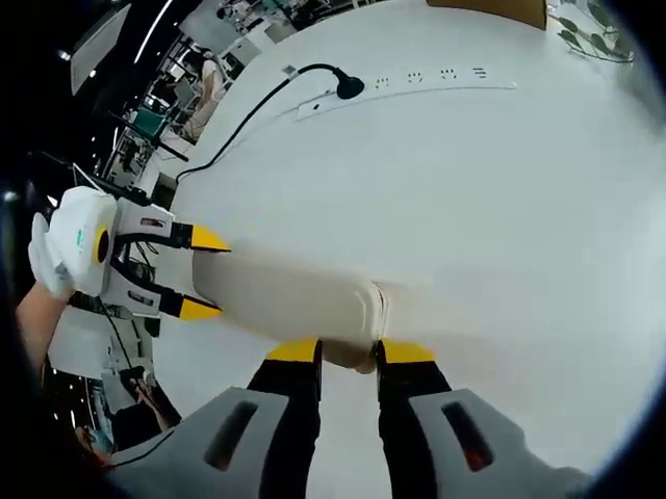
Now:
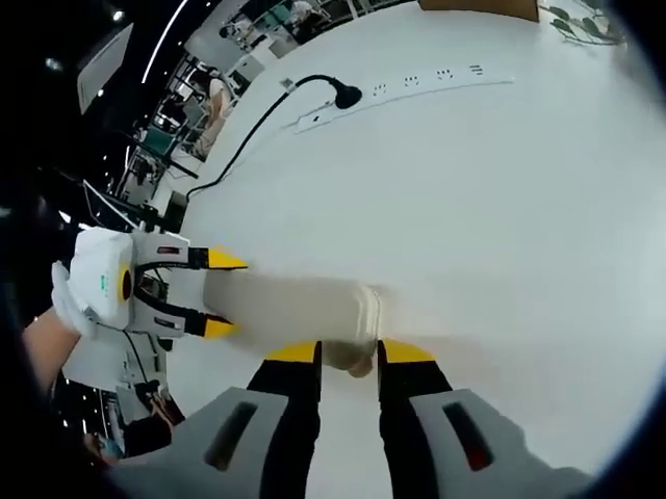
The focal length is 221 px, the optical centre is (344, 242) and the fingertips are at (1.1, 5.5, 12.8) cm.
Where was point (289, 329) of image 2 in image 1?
[284, 320]
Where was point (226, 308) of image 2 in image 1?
[215, 293]
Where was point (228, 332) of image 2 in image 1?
[212, 316]
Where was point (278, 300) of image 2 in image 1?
[271, 290]
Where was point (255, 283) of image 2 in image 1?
[247, 270]
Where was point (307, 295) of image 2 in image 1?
[300, 290]
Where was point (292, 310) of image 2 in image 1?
[285, 303]
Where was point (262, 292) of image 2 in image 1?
[255, 280]
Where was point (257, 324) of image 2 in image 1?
[248, 313]
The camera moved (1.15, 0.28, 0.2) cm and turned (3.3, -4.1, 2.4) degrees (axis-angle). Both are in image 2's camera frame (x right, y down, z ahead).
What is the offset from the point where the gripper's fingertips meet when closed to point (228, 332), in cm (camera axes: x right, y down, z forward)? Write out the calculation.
Match in image 1: (212, 316)
Lens distortion: too large to triangulate
Depth by eye ≈ 19.3 cm
Right of the camera ≈ -12.2 cm
Down from the camera ≈ 9.3 cm
From the fingertips = (right, down, depth) - fingertips = (-12.2, 9.3, 19.3) - (1.1, 5.5, 12.8) = (-13.3, 3.8, 6.5) cm
Between the fingers? no
